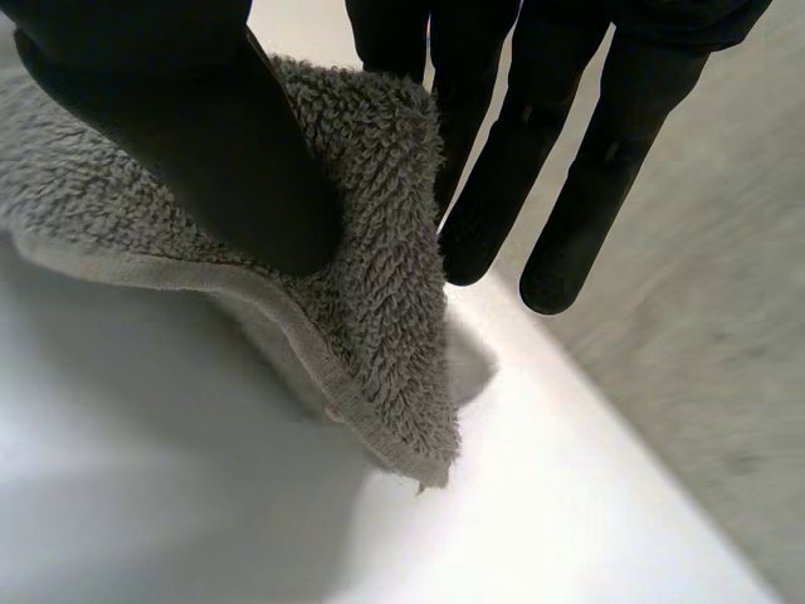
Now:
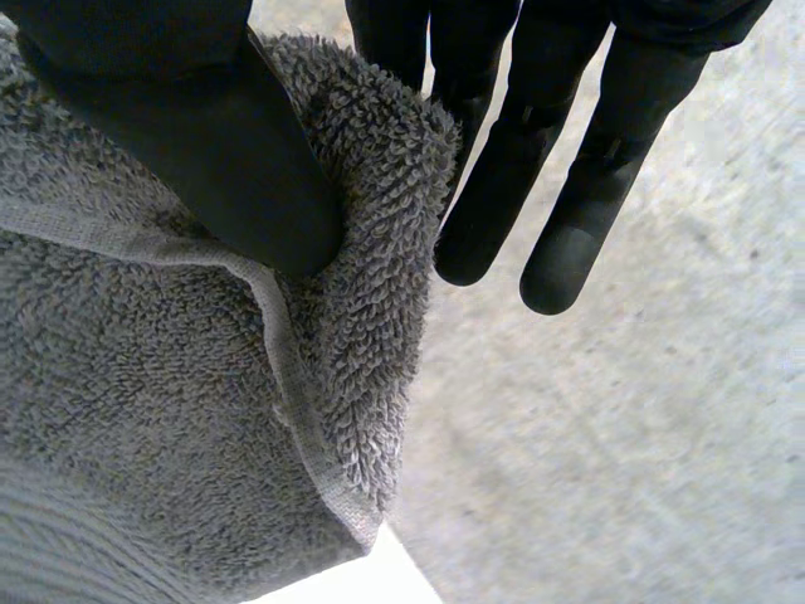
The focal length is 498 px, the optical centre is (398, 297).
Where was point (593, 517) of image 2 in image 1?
out of view
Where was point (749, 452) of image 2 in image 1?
out of view
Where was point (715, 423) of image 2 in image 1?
out of view
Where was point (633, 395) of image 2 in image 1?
out of view
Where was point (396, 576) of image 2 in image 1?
out of view
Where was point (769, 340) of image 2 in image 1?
out of view
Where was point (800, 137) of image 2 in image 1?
out of view
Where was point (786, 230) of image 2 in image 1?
out of view
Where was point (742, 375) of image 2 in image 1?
out of view
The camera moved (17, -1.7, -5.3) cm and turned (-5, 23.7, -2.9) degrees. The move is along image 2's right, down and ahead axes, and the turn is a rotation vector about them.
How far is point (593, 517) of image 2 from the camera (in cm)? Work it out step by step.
Match in image 1: out of view, so can't triangulate
Depth by eye: about 63.3 cm
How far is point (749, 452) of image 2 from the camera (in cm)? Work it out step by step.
Match in image 1: out of view, so can't triangulate
Depth by eye: about 59.5 cm
